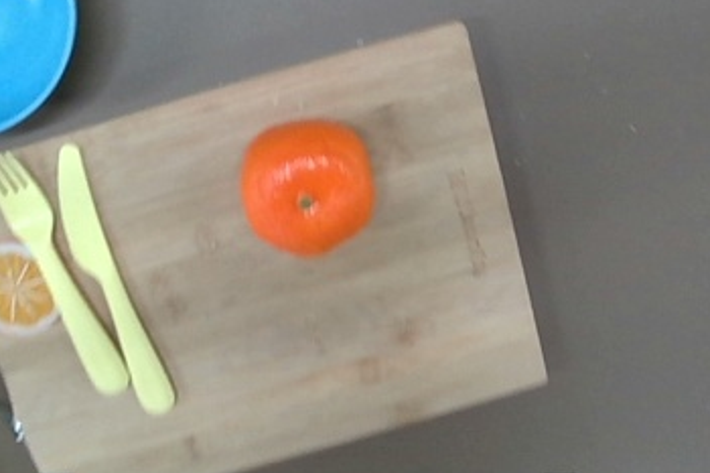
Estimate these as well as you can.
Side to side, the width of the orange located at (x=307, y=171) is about 6.9 centimetres.
